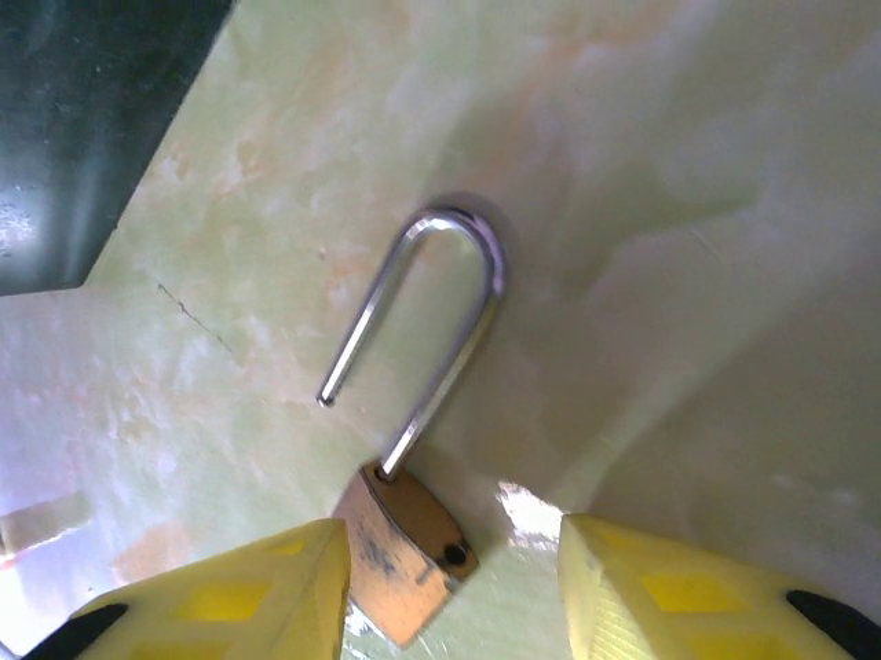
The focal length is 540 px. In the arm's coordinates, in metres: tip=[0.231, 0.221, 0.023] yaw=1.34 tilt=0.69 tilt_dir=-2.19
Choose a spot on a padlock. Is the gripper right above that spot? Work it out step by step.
Padlock: at (410, 550)
Spot straight below the gripper: (492, 511)
Error right in the picture ~ -0.010 m
Error up in the picture ~ -0.006 m
Picture right, in the arm's axes = (cos(yaw), sin(yaw)) = (cos(1.34), sin(1.34)) = (0.229, 0.973)
Picture up, in the arm's axes = (-sin(yaw), cos(yaw)) = (-0.973, 0.229)
Move = error right * picture right + error up * picture up = -0.010 * (0.229, 0.973) + (-0.006) * (-0.973, 0.229) = (0.004, -0.011) m
Goal = tip + move = (0.231, 0.221) + (0.004, -0.011) = (0.235, 0.210) m
Length of the move = sqrt(0.004**2 + (-0.011)**2) = 0.012 m
Lined up (within 0.02 m)? 0.012 < 0.02, so yes
